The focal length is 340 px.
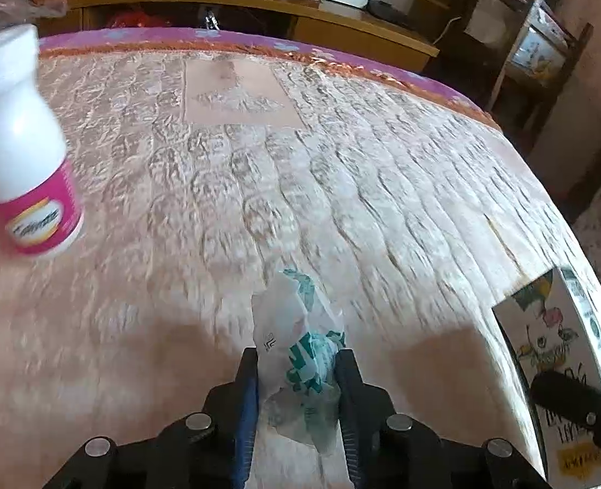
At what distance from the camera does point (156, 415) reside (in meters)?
0.110

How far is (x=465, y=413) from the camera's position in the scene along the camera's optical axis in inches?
5.72

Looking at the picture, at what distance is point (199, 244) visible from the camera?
168 mm

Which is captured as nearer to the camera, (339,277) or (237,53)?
(339,277)

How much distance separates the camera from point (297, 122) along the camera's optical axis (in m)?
0.271

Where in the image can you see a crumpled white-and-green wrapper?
(298, 360)

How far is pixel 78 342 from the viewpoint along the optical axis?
11.8cm

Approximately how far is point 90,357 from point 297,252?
11.7cm

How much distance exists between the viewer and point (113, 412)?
10.5cm

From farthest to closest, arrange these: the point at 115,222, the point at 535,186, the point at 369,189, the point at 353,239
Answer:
the point at 535,186 → the point at 369,189 → the point at 353,239 → the point at 115,222

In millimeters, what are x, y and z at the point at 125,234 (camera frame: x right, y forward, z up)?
(-91, 159, 7)

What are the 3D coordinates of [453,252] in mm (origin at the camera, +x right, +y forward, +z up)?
(109, 222, -4)

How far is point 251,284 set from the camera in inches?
6.37

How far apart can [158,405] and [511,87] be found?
1.481 metres

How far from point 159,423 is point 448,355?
0.149 meters

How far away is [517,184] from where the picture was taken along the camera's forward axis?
1.139 feet

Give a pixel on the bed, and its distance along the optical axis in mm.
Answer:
[356, 169], 250 mm

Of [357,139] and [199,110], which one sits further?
[357,139]

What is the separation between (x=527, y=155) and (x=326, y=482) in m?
1.578

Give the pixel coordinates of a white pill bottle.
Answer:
(18, 141)
